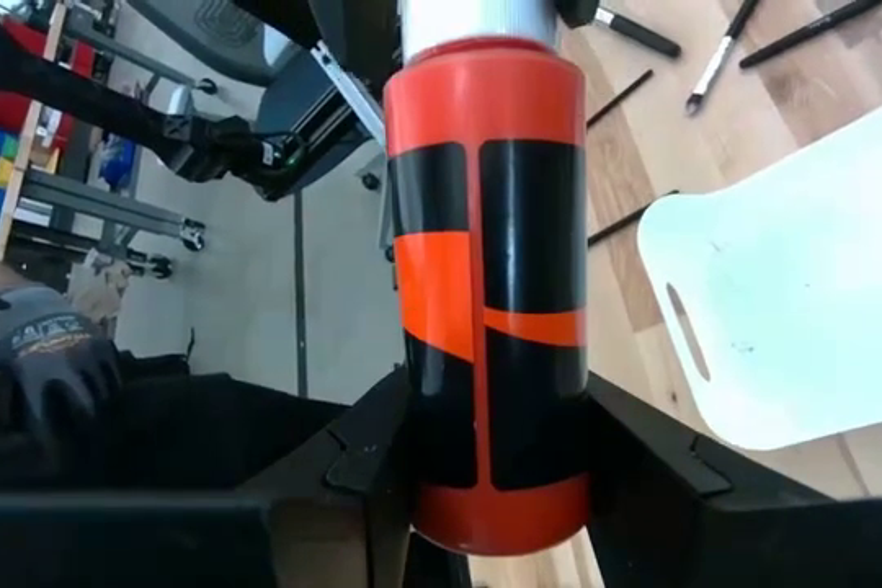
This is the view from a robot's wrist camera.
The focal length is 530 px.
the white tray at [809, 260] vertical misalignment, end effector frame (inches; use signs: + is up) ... -1.2
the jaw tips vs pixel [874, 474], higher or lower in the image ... higher
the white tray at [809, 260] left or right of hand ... right
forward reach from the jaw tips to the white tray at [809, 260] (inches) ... 7.8
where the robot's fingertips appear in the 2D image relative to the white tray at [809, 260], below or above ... below
